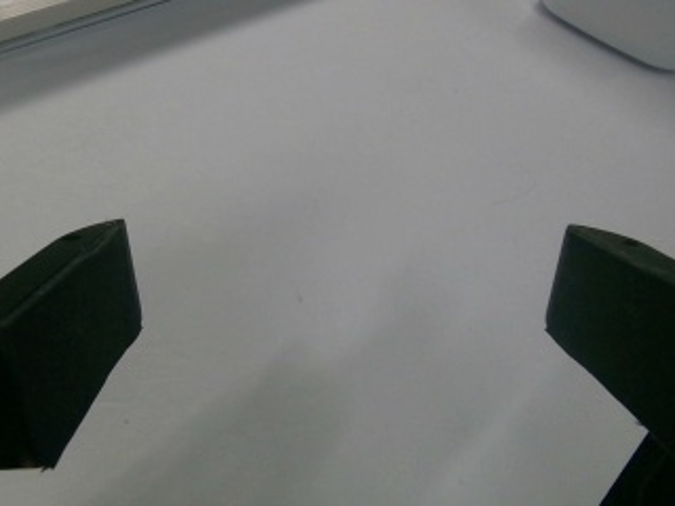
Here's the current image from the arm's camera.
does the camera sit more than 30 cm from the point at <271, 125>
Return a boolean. false
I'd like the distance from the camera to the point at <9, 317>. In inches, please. 2.4 in
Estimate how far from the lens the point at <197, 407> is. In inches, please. 5.2 in
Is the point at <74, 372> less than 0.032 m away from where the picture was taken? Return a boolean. false
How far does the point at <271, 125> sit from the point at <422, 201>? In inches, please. 3.0 in
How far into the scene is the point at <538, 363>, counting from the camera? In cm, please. 15.3 cm
